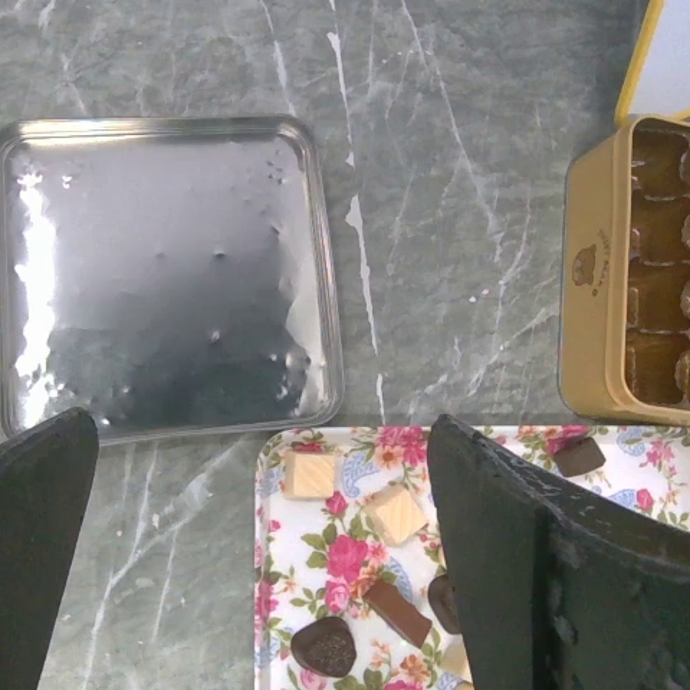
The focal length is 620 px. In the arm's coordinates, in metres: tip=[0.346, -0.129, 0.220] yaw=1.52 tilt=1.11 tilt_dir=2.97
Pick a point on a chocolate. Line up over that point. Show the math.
Chocolate: at (398, 611)
Going straight down, the gripper lands at: (185, 454)
Gap right in the picture ≈ 0.118 m
Gap up in the picture ≈ -0.085 m
Picture right, in the arm's axes = (cos(yaw), sin(yaw)) = (cos(1.52), sin(1.52)) = (0.051, 0.999)
Picture up, in the arm's axes = (-sin(yaw), cos(yaw)) = (-0.999, 0.051)
Move = gap right × picture right + gap up × picture up = 0.118 × (0.051, 0.999) + (-0.085) × (-0.999, 0.051) = (0.091, 0.114) m
Goal = tip + move = (0.346, -0.129) + (0.091, 0.114) = (0.437, -0.015) m
Length of the move = √(0.091² + 0.114²) = 0.146 m
Lined up to begin with (within 0.02 m)? 0.146 ≥ 0.02, so no
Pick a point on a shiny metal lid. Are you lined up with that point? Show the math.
Shiny metal lid: at (170, 293)
Going straight down, the gripper lands at: (185, 454)
Gap right in the picture ≈ -0.013 m
Gap up in the picture ≈ 0.089 m
Picture right, in the arm's axes = (cos(yaw), sin(yaw)) = (cos(1.52), sin(1.52)) = (0.051, 0.999)
Picture up, in the arm's axes = (-sin(yaw), cos(yaw)) = (-0.999, 0.051)
Move = gap right × picture right + gap up × picture up = -0.013 × (0.051, 0.999) + 0.089 × (-0.999, 0.051) = (-0.090, -0.008) m
Goal = tip + move = (0.346, -0.129) + (-0.090, -0.008) = (0.256, -0.137) m
Length of the move = √((-0.090)² + (-0.008)²) = 0.090 m
Lined up (within 0.02 m)? 0.090 ≥ 0.02, so no
